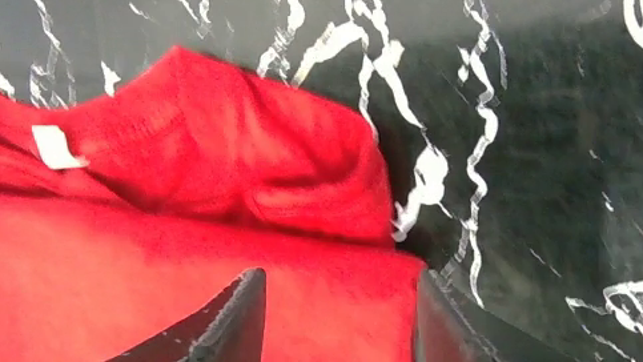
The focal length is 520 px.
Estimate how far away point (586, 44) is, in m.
0.177
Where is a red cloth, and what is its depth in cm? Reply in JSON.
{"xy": [224, 171], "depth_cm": 22.8}
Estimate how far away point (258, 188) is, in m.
0.217
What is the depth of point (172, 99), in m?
0.229
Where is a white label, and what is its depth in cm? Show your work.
Position in the image: (52, 144)
Opposite edges: (35, 126), (70, 168)
Size in the image = sqrt((70 - 35)^2 + (168 - 126)^2) = 55 px
Actual size ≈ 2.8 cm
Distance from the camera = focal length * actual size / size in the image = 520 * 2.8 / 55 = 26.5 cm
